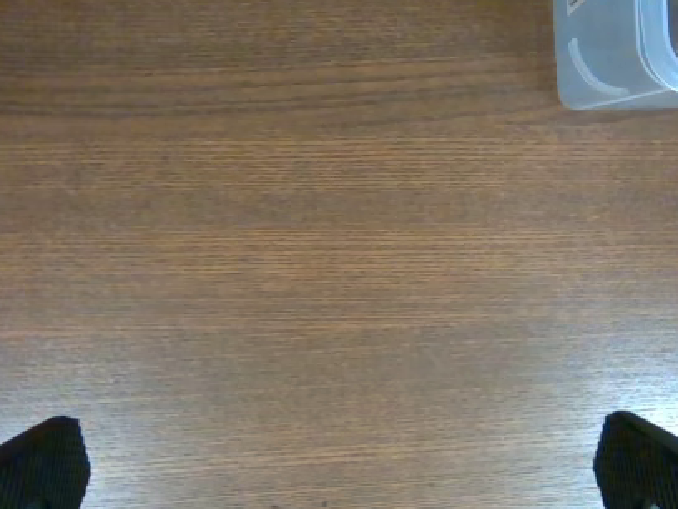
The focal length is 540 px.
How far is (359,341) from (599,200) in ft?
0.467

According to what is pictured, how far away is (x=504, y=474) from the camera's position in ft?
0.933

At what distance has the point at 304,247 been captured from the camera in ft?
0.893

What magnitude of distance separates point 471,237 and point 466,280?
0.022m

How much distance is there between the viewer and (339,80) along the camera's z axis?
0.873ft

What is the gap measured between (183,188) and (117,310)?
7.0 centimetres

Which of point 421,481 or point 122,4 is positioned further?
point 421,481

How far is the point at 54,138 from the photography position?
26.5 cm

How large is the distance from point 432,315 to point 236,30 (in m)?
0.172

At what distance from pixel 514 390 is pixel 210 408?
15.8 centimetres

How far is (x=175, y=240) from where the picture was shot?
271mm

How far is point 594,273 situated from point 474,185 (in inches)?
3.07

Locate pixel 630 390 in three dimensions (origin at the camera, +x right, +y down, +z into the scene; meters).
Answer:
(0.154, 0.072, 0.282)

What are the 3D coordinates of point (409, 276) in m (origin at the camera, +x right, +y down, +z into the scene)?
(0.036, 0.011, 0.275)

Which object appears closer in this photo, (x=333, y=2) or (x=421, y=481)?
(x=333, y=2)

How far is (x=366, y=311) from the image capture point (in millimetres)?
276

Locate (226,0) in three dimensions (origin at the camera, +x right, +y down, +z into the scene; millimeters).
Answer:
(-54, -123, 262)

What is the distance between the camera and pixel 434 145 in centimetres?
27.0

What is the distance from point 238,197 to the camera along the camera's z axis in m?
0.270

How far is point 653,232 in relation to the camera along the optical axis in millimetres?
275
